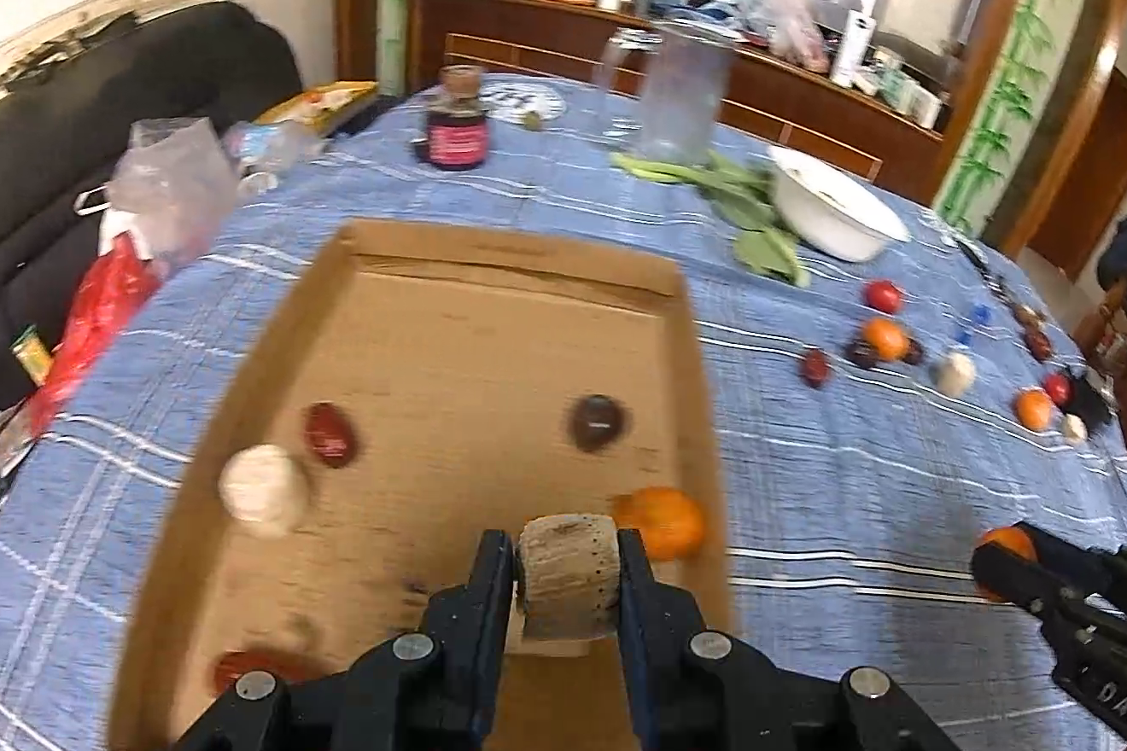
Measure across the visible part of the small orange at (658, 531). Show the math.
Actual size ≈ 2.9 cm
Endpoints: (658, 487), (658, 561)
Apparent size = 561 − 487 = 74 px
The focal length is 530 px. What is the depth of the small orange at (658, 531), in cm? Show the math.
Distance from the camera = focal length × actual size / apparent size = 530 × 2.9 / 74 = 20.8 cm
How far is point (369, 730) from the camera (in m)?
0.055
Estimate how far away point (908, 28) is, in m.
0.714
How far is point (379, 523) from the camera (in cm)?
20.4
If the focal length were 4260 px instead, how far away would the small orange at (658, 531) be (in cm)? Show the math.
Distance from the camera = focal length × actual size / apparent size = 4260 × 2.9 / 74 = 166.9 cm
